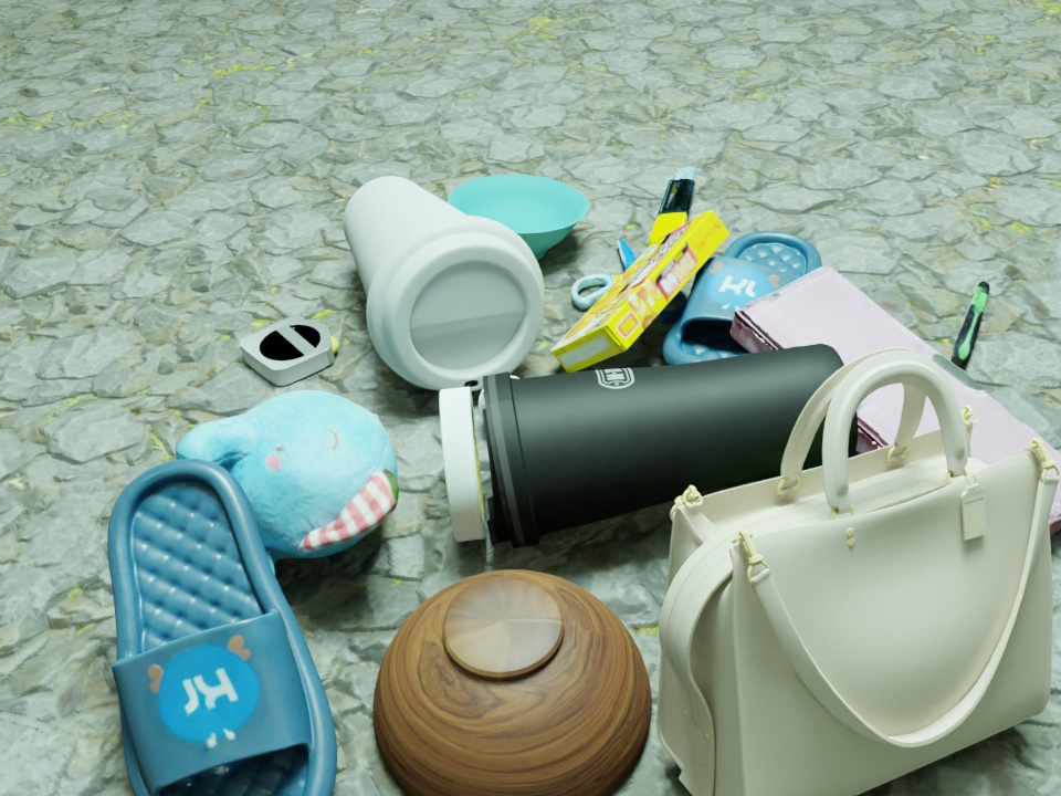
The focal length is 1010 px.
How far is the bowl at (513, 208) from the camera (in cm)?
89.0
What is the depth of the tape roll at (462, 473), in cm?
62.1
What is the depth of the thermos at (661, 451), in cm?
60.9
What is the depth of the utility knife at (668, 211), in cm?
92.8
